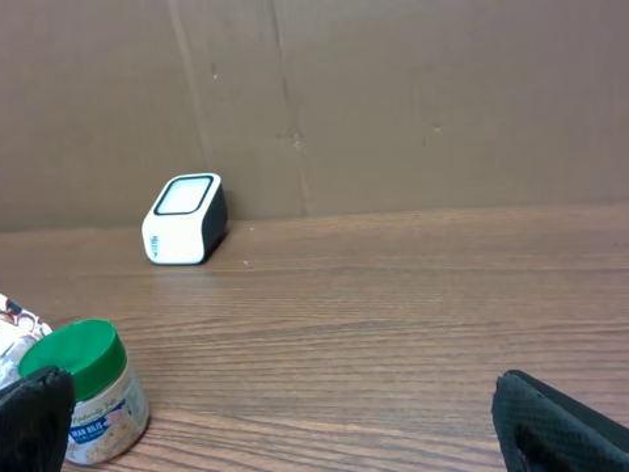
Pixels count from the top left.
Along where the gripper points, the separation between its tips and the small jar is 16.2 centimetres.
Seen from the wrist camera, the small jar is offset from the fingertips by 14.7 centimetres left.
